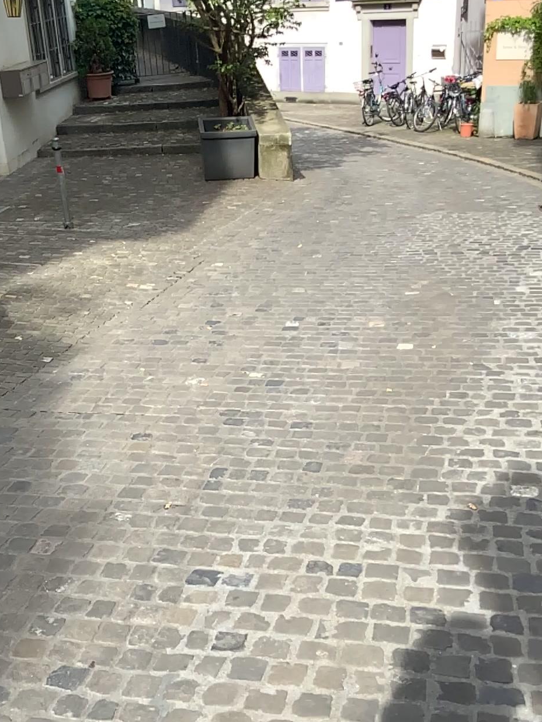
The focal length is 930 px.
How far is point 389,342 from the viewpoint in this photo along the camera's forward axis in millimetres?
4893

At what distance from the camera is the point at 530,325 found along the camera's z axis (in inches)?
200

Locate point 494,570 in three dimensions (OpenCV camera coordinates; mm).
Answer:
(651, 612, 2745)

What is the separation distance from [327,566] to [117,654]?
2.33 ft

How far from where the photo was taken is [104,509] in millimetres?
3257

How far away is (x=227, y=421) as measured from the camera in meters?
3.98

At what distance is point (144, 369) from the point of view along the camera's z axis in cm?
468

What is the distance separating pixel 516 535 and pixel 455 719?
91cm

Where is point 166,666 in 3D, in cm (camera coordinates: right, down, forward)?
(-27, 79, 238)

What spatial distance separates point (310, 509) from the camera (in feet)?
10.5

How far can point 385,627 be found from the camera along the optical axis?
8.21 feet

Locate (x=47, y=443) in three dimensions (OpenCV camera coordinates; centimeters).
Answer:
(-93, 34, 383)

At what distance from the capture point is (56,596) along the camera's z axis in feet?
8.89

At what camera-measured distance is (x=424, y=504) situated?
3.17m
